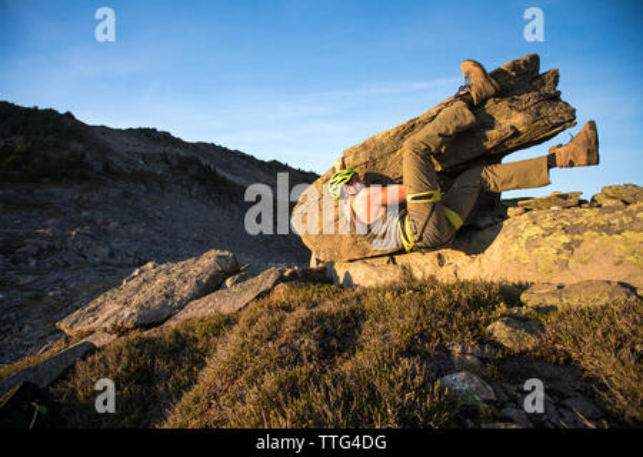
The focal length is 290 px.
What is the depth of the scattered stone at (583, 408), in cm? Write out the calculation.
Opposite edges: (567, 399), (601, 417)
Real size ≈ 31.7 cm
Size in the image = sqrt((601 - 567)^2 + (417 - 399)^2) = 38 px
Distance = focal length * real size / size in the image = 290 * 31.7 / 38 = 241.9 cm
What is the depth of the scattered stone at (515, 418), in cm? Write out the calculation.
Opposite edges: (504, 407), (531, 427)
Real size ≈ 27.1 cm
Size in the image = sqrt((531 - 504)^2 + (427 - 407)^2) = 34 px
Distance = focal length * real size / size in the image = 290 * 27.1 / 34 = 231.1 cm
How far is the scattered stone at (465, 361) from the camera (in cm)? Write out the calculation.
Opposite edges: (452, 361), (482, 364)
Real size ≈ 32.3 cm
Size in the image = sqrt((482 - 452)^2 + (364 - 361)^2) = 30 px
Distance = focal length * real size / size in the image = 290 * 32.3 / 30 = 312.2 cm
